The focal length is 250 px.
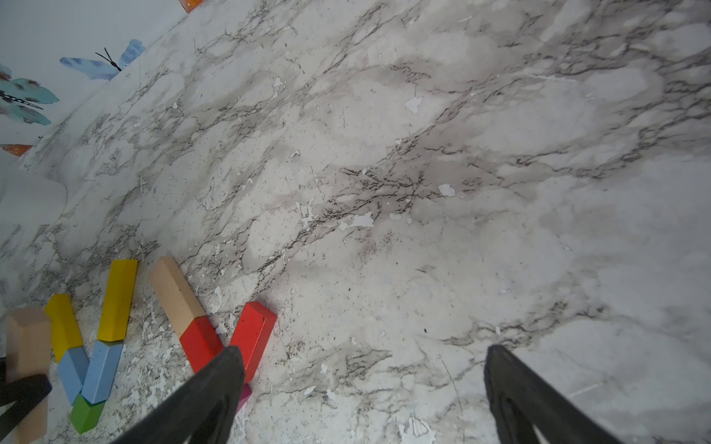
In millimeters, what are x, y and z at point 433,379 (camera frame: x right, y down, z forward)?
(55, 108, 180)

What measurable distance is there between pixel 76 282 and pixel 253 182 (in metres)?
0.335

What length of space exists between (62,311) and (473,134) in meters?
0.541

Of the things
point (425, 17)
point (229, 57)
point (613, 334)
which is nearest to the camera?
point (613, 334)

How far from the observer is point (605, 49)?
17.7 centimetres

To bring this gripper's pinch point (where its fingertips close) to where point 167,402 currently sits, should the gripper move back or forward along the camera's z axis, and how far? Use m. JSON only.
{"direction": "back", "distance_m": 0.026}

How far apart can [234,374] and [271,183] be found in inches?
7.89

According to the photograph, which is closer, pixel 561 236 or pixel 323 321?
pixel 561 236

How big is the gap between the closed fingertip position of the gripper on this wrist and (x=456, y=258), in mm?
122

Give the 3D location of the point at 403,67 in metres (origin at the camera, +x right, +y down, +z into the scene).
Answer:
(0.044, -0.133, 0.233)

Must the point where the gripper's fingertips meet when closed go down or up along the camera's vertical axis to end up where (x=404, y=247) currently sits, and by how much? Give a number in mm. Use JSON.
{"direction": "up", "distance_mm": 30}

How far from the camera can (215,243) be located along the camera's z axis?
0.280m

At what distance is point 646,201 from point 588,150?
43mm

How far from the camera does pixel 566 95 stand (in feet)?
0.595

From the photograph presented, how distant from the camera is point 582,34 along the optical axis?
0.604 feet

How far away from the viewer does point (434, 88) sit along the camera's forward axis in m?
0.219

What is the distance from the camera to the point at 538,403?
0.070m

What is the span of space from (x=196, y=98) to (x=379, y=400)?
397mm

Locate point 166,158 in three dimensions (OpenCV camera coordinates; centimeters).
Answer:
(-25.9, -7.8, 33.9)

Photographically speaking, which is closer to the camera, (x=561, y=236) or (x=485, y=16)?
(x=561, y=236)

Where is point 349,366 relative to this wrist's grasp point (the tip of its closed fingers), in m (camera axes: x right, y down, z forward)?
(-0.007, 0.061, 0.108)

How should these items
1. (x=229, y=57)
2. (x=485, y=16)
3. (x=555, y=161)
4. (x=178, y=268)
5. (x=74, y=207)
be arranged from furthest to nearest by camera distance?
(x=74, y=207) → (x=229, y=57) → (x=178, y=268) → (x=485, y=16) → (x=555, y=161)

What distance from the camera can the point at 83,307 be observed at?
0.348 m

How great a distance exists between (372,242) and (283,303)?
102 millimetres

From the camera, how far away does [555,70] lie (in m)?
0.187

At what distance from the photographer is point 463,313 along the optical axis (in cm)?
18.0

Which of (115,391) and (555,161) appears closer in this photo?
(555,161)
